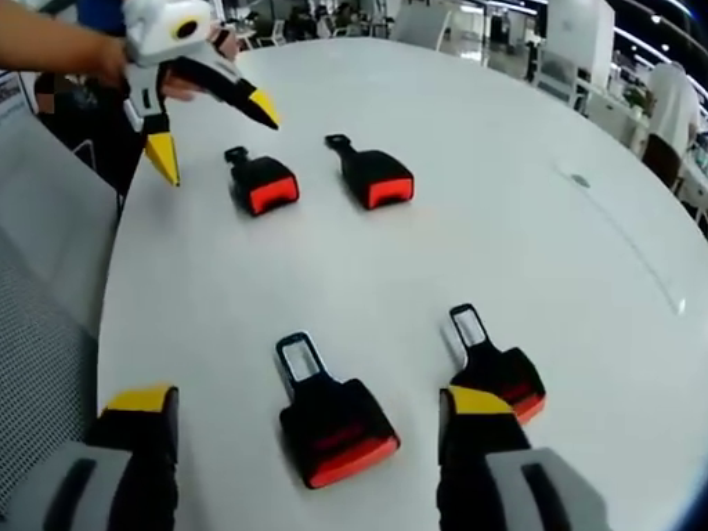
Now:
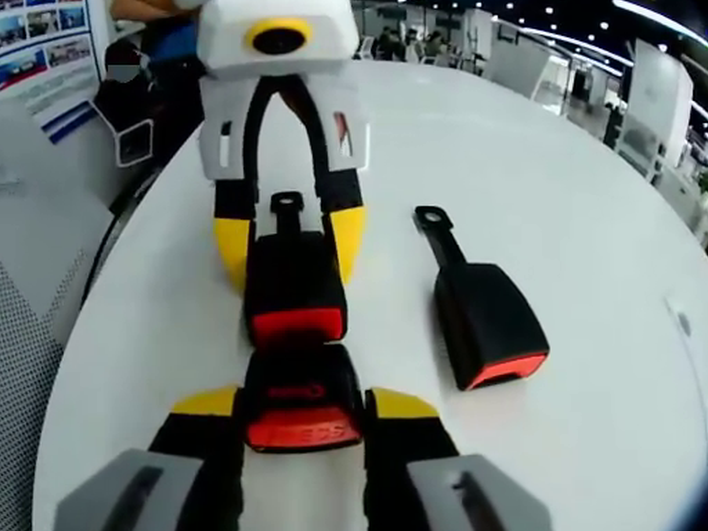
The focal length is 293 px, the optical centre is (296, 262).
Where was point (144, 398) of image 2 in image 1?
[181, 266]
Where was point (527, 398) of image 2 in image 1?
[418, 213]
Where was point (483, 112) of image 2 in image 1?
[383, 69]
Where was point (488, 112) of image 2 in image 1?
[388, 68]
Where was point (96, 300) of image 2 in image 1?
[123, 238]
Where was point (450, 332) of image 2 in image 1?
[352, 184]
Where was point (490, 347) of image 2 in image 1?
[372, 178]
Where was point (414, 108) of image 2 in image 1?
[322, 78]
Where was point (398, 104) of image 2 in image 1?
[309, 77]
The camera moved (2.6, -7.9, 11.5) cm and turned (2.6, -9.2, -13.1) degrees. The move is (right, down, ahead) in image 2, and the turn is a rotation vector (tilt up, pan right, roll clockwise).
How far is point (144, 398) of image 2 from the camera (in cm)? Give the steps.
In image 1: (181, 266)
Lens distortion: too large to triangulate
Depth by eye ≈ 13.4 cm
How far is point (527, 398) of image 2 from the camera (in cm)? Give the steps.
In image 1: (418, 213)
Lens distortion: too large to triangulate
Depth by eye ≈ 11.1 cm
